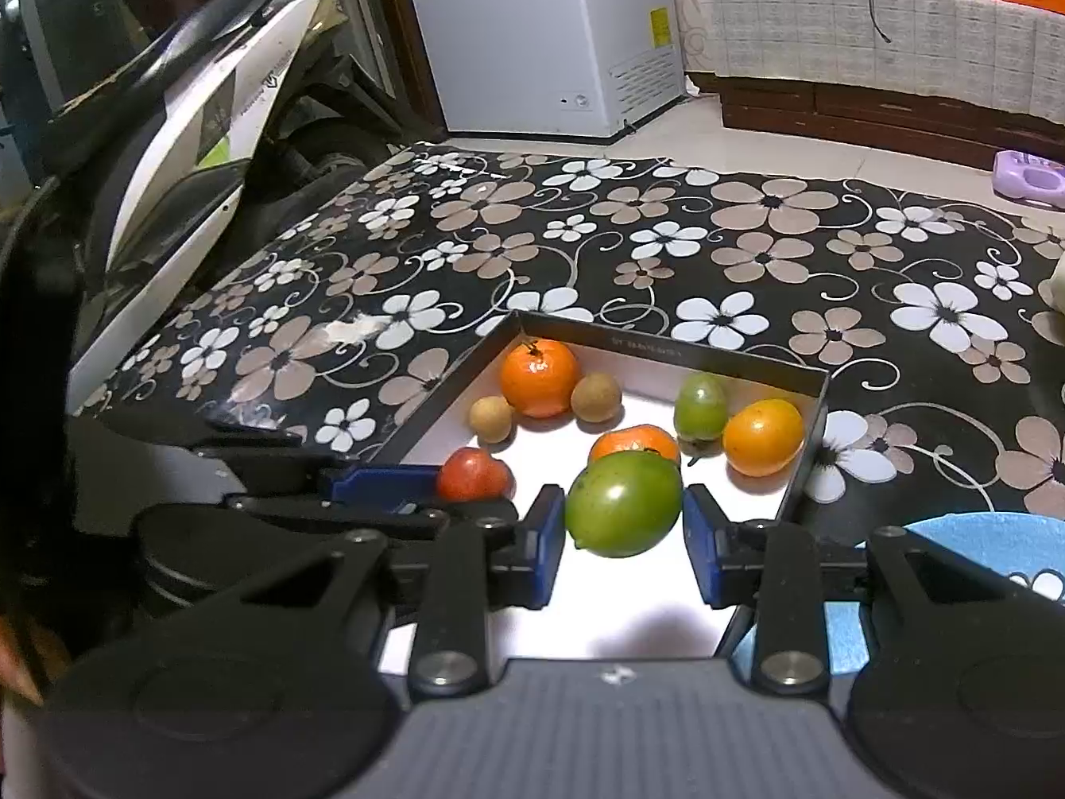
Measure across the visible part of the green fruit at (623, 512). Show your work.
Real span ≈ 2.6 cm
Opposite edges: (623, 451), (623, 556)
Span in the image = 556 - 451 = 105 px
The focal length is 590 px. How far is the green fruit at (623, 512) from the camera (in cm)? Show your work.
Distance = focal length × real span / span in the image = 590 × 2.6 / 105 = 14.6 cm
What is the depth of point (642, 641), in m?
0.21
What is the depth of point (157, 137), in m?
0.78
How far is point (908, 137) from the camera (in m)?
1.50
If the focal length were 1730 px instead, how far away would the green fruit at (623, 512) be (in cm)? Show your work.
Distance = focal length × real span / span in the image = 1730 × 2.6 / 105 = 42.8 cm
